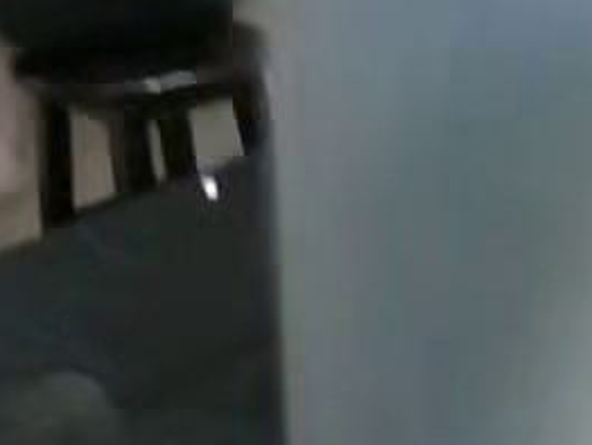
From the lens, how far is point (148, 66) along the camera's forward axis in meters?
0.950

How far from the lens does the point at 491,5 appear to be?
4.5 centimetres

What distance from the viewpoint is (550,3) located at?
0.045 m

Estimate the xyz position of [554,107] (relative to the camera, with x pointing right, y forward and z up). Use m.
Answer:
(0.013, 0.047, 0.006)

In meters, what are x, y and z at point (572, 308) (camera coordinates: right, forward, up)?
(0.016, 0.051, -0.005)

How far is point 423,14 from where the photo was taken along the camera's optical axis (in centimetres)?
4.6

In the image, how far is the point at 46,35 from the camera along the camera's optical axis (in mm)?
888

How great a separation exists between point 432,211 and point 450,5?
0.036 feet

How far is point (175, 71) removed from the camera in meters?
0.957

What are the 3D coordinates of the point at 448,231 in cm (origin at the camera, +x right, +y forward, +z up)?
(0.8, 5.0, -0.1)

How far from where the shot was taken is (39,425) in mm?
84

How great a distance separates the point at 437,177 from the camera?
0.049m

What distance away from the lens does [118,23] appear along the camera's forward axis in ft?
2.994
